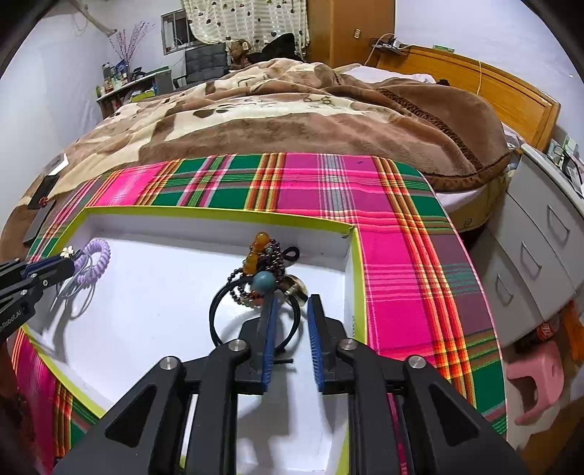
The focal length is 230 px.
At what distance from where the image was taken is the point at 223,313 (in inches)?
5.28

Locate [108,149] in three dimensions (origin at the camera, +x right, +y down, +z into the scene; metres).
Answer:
(-0.576, -0.303, 0.487)

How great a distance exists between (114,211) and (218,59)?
2.354 metres

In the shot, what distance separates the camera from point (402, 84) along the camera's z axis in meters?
0.592

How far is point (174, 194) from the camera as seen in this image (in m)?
0.224

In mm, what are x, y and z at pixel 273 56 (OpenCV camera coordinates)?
(-167, -1818, 1593)

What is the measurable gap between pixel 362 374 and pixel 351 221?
146mm

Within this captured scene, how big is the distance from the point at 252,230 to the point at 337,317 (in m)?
0.082

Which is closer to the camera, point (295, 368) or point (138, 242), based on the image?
point (295, 368)

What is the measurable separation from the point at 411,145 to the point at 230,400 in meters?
0.548

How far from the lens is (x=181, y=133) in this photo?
50.4 centimetres

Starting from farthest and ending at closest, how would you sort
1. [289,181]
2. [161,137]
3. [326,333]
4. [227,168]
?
[161,137], [227,168], [289,181], [326,333]

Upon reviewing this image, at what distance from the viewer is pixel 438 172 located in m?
0.410

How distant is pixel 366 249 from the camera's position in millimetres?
169

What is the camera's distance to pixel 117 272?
154 millimetres

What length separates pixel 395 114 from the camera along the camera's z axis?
57.0 cm

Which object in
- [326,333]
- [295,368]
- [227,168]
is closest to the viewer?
[326,333]

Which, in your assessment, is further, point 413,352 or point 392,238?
point 392,238

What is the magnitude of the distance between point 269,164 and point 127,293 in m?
0.204

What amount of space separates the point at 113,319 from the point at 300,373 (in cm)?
14.2

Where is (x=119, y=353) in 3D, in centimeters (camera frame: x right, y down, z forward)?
(-11.9, 7.5, 10.9)

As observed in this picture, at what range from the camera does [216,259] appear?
162 millimetres

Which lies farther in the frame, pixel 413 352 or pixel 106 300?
pixel 106 300
